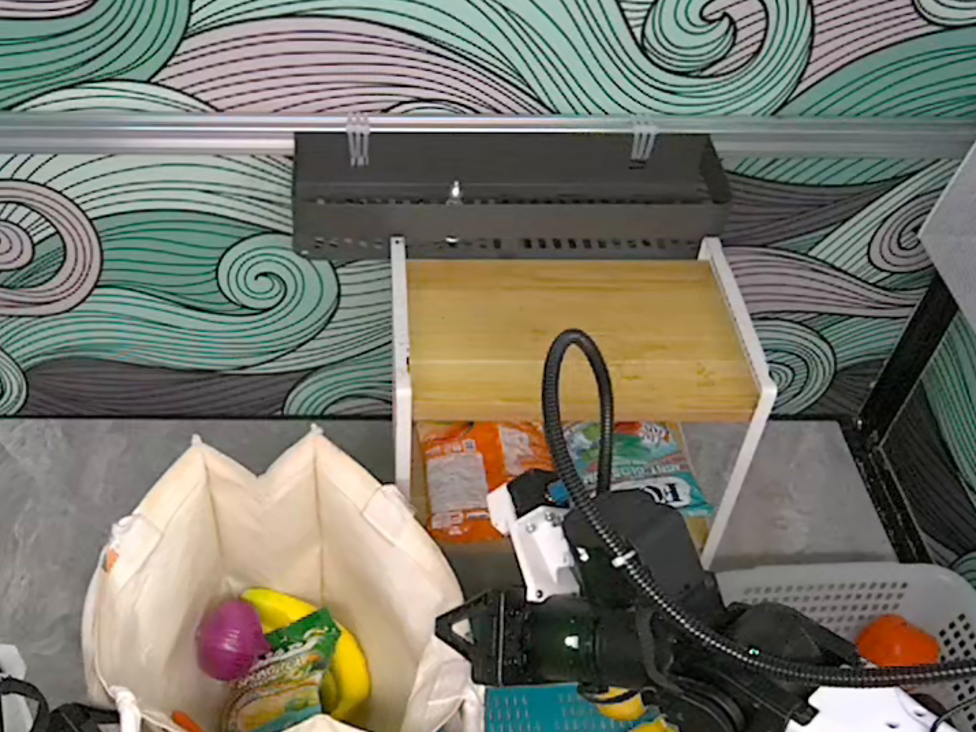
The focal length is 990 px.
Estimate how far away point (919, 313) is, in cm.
114.0
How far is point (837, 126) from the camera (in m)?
0.973
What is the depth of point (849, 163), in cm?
101.4
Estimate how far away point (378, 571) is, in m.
0.810
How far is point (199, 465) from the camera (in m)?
0.811
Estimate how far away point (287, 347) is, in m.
1.198
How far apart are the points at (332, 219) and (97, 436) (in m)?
0.484
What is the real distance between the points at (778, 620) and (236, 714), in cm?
49.7
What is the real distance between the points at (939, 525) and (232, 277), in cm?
86.9
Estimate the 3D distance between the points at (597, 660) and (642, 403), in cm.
26.0
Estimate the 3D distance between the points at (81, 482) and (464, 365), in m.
0.567
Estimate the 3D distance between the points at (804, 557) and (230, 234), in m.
0.731
